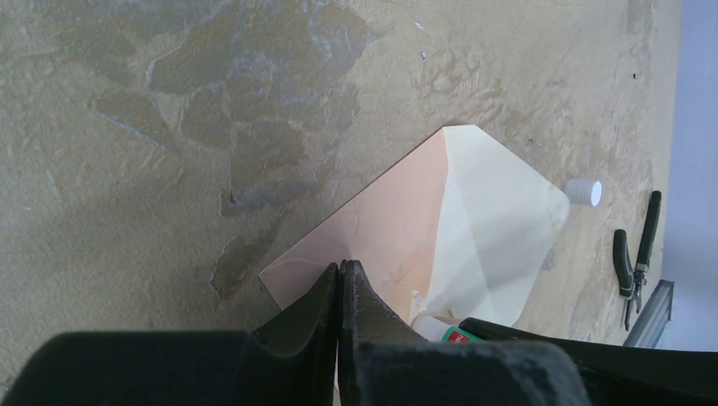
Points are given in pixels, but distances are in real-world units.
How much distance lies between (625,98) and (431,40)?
0.28m

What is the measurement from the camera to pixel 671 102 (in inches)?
17.90

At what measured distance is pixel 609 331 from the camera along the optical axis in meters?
0.43

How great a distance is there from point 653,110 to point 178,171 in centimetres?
49.9

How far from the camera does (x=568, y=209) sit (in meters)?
0.30

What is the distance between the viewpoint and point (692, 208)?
20.37 inches

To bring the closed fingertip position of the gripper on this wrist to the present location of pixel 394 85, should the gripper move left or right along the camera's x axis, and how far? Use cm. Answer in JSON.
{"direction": "right", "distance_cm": 2.1}

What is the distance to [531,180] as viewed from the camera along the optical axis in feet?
0.82

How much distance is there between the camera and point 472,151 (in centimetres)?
20.2

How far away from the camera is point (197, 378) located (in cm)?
3.1

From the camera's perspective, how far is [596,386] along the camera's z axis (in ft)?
0.46

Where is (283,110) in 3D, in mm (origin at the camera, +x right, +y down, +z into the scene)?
(-29, -34, 128)

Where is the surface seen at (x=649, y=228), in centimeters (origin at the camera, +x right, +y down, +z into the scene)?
(35.9, 2.8, 45.3)

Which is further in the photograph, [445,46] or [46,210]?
[445,46]

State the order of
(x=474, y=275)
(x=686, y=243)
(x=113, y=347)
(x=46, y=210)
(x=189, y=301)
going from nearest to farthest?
(x=113, y=347) → (x=46, y=210) → (x=189, y=301) → (x=474, y=275) → (x=686, y=243)

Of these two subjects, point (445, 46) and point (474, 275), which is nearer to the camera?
point (445, 46)

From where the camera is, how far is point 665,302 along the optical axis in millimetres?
587

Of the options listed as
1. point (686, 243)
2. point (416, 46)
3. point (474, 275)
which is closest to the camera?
point (416, 46)

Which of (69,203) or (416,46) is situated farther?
(416,46)

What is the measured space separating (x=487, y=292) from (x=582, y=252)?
0.16m

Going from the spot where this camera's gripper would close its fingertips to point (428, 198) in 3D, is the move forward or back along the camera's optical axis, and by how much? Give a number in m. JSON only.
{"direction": "forward", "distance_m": 0.036}

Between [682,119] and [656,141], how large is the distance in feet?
0.30

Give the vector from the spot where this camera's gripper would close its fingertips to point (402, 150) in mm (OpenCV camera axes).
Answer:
(25, -50, 19)

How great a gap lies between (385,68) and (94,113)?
106 mm

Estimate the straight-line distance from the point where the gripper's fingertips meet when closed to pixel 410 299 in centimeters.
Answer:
5.4

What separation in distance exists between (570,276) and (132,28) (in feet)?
1.15

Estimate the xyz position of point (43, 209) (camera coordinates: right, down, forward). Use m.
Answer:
(-0.081, 0.001, 0.091)
